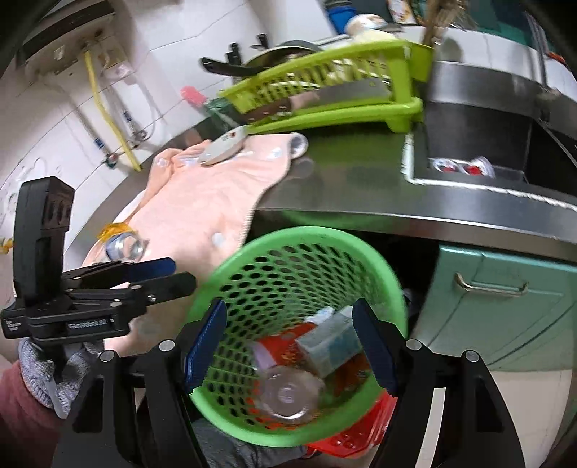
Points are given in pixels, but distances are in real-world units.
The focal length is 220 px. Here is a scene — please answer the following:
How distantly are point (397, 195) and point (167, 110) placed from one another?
2.651ft

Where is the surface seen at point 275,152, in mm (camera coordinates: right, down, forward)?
(-25, -179, 404)

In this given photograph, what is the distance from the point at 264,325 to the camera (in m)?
0.387

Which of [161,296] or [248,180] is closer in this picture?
[161,296]

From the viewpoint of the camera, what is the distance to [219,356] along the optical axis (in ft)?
0.929

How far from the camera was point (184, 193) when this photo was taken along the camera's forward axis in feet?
1.624

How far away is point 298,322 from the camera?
0.441 meters

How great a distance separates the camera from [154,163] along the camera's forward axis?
25.35 inches

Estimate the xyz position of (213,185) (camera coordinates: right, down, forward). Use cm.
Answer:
(-15.6, -12.4, 43.3)

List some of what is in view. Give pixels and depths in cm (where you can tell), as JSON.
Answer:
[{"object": "clear bottle", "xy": [287, 394]}, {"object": "metal can", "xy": [124, 247], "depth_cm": 33.6}, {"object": "red bag", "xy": [357, 432]}, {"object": "milk carton", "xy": [334, 344], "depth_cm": 28.1}, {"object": "green perforated basket", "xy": [231, 266], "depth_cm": 31.9}]

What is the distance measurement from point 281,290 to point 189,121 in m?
0.662

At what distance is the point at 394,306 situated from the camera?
7.28 inches

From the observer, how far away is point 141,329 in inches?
9.69

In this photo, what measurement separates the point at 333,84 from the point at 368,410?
45.5cm

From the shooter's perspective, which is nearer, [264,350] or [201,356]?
[201,356]

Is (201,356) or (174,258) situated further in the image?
(174,258)

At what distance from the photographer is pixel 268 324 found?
0.393 m

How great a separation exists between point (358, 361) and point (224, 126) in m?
0.761
